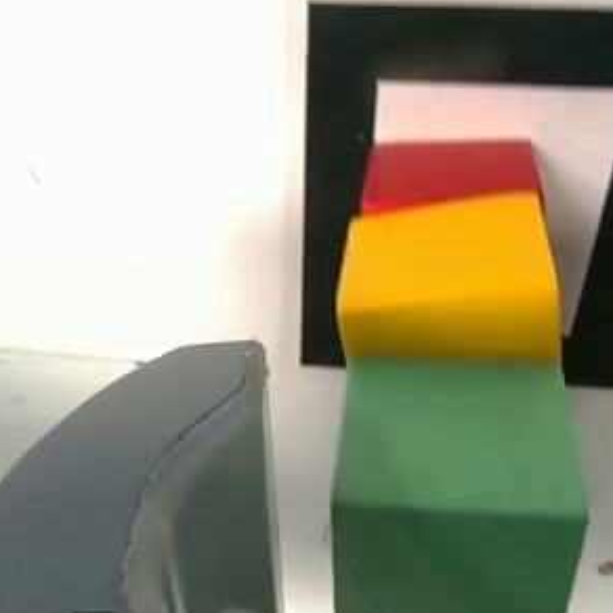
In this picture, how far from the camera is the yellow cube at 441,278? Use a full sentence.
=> The yellow cube at 441,278 has a depth from the camera of 15.6 centimeters.
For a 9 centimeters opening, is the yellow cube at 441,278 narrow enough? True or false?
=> True
